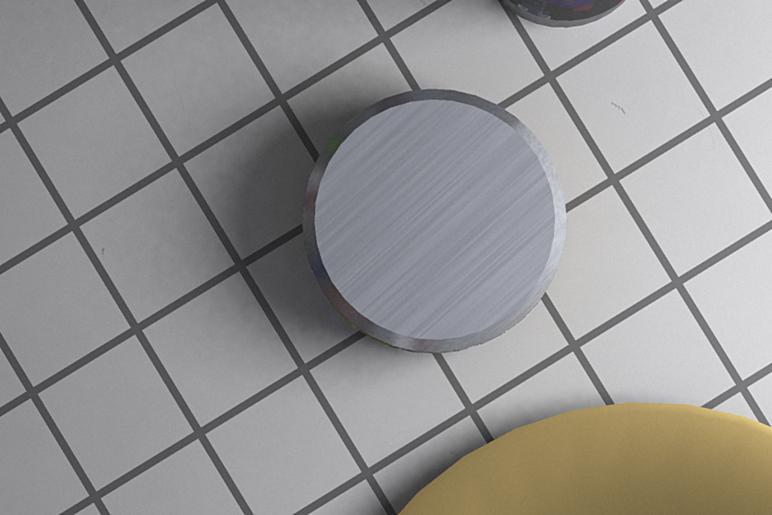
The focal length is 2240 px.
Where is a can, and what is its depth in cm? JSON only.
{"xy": [433, 220], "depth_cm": 71.7}
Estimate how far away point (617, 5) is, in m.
0.744
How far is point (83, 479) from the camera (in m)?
0.746
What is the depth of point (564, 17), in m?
0.734
